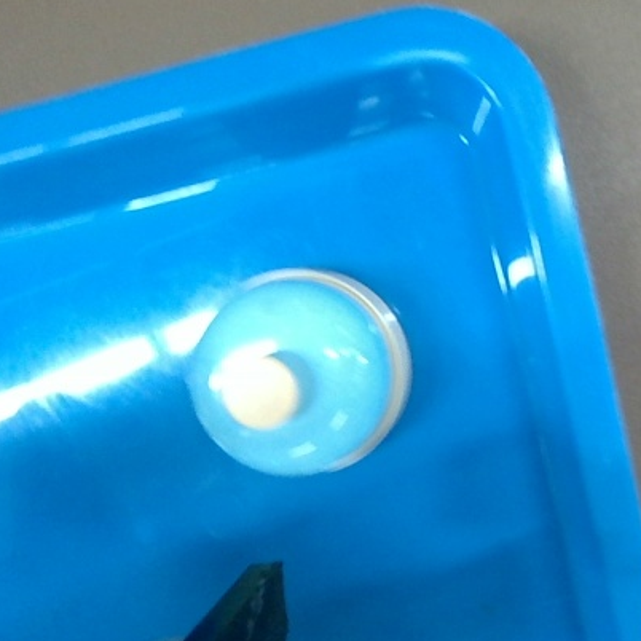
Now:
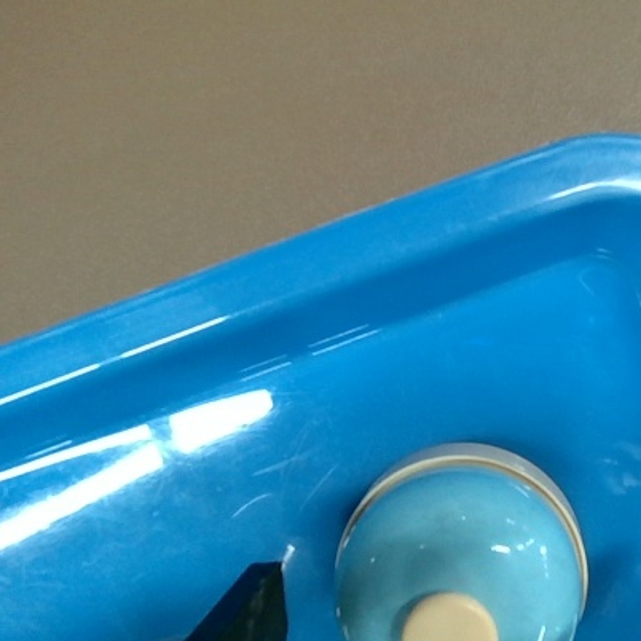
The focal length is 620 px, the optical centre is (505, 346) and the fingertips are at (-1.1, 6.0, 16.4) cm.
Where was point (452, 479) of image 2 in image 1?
[290, 282]
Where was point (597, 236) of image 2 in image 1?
[433, 102]
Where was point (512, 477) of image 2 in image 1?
[342, 290]
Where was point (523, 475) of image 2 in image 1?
[353, 292]
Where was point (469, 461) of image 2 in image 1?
[315, 279]
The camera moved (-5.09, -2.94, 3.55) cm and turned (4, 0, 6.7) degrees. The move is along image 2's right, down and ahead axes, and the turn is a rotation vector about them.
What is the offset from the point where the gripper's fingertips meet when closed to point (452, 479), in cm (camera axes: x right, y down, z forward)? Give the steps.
Same point in image 1: (290, 282)
Lens distortion: small
With the camera's turn undone = (290, 282) rotated by (-4, 0, -6.7) degrees = (287, 351)
Shift in x = 287 − 452 = -165 px
Pixels from centre = 287 − 505 = -218 px
Depth = (focal length × move right − pixels from centre × move ahead) ÷ shift = (620 × (-5.09) − (-218) × 3.55) ÷ (-165) = (-3155.8 − (-773.9)) ÷ (-165) = -2381.9 ÷ (-165) = 14.4 cm
Right of the camera = (x − centre x) × depth ÷ focal length = (452 − 505) × 14.4 ÷ 620 = -1.2 cm
Down from the camera = (y − centre y) × depth ÷ focal length = (479 − 346) × 14.4 ÷ 620 = 3.1 cm
From the fingertips = (right, down, depth) − fingertips = (-1.2, 3.1, 14.4) − (-1.1, 6.0, 16.4) = (-0.1, -2.9, -2.0) cm
Between the fingers? no
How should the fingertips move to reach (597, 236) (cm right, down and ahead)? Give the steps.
Same point in image 1: (433, 102)
Lens distortion: small
With the camera's turn undone = (433, 102) rotated by (-4, 0, -6.7) degrees = (410, 160)
Shift in x = 410 − 597 = -187 px
Pixels from centre = 410 − 505 = -95 px
Depth = (focal length × move right − pixels from centre × move ahead) ÷ shift = (620 × (-5.09) − (-95) × 3.55) ÷ (-187) = (-3155.8 − (-337.25)) ÷ (-187) = -2818.55 ÷ (-187) = 15.1 cm
Right of the camera = (x − centre x) × depth ÷ focal length = (597 − 505) × 15.1 ÷ 620 = 2.2 cm
Down from the camera = (y − centre y) × depth ÷ focal length = (236 − 346) × 15.1 ÷ 620 = -2.7 cm
From the fingertips = (right, down, depth) − fingertips = (2.2, -2.7, 15.1) − (-1.1, 6.0, 16.4) = (3.3, -8.7, -1.3) cm
Between the fingers? no
